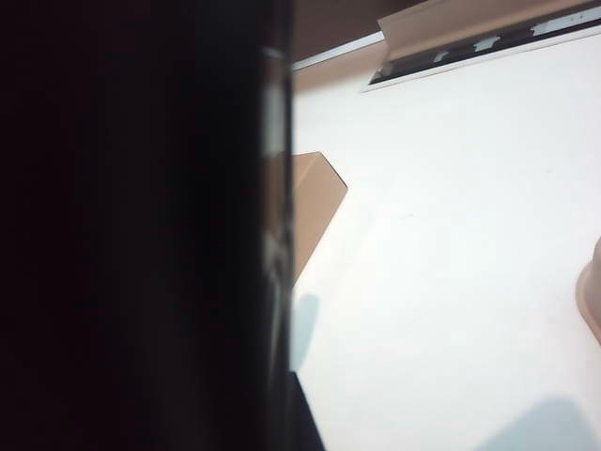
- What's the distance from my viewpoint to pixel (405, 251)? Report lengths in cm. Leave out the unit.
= 41.0
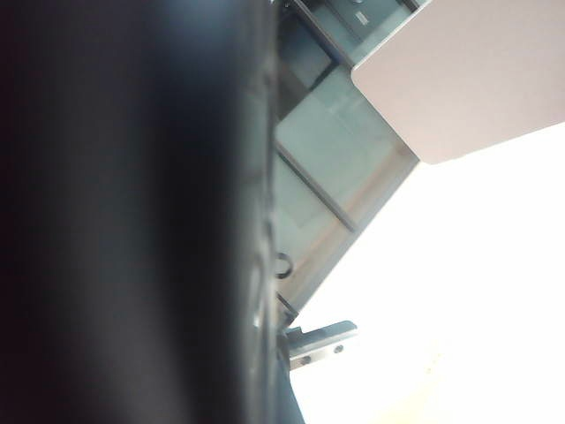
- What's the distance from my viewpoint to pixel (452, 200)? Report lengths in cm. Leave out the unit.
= 79.9
